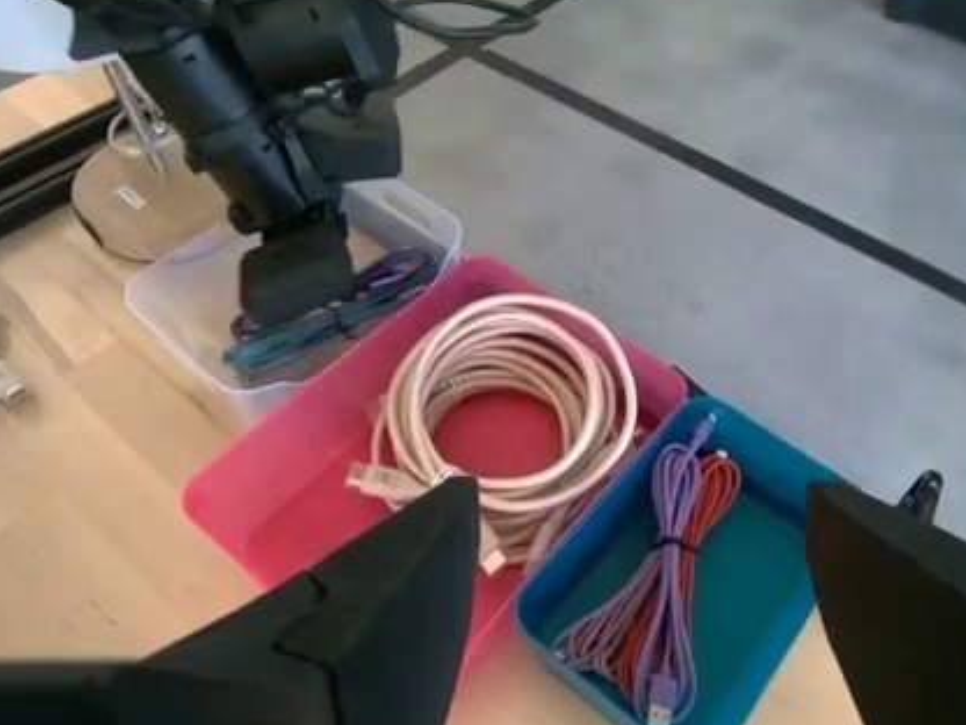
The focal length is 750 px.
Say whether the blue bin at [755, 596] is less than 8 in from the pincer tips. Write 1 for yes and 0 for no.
0

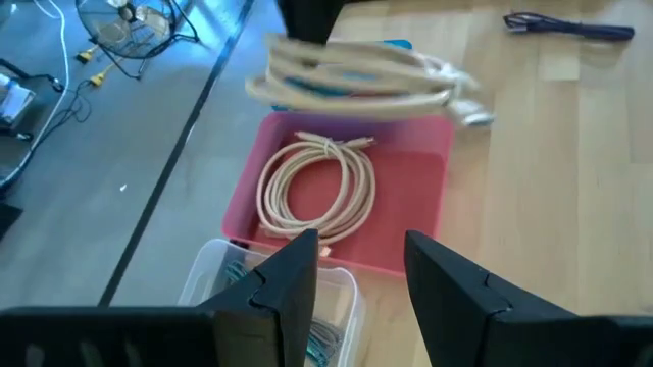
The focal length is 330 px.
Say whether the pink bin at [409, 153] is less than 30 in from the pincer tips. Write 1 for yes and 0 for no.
1

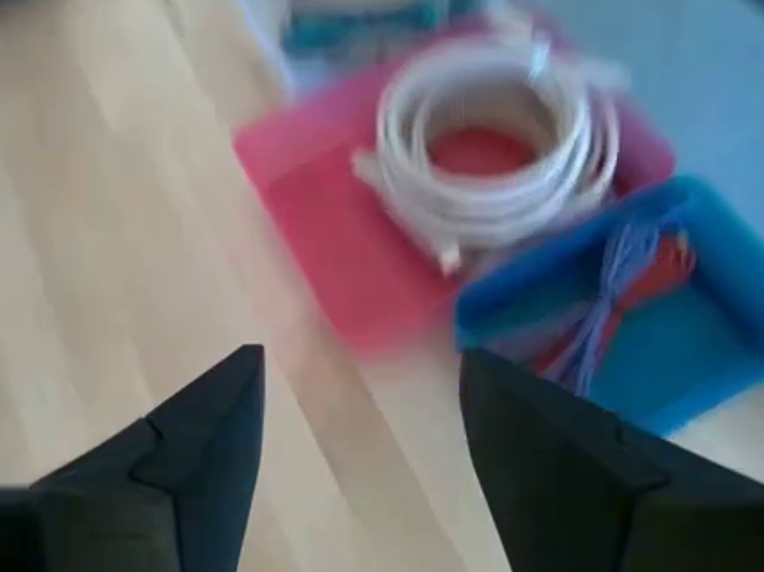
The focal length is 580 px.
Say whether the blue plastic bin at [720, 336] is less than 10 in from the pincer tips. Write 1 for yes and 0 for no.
0

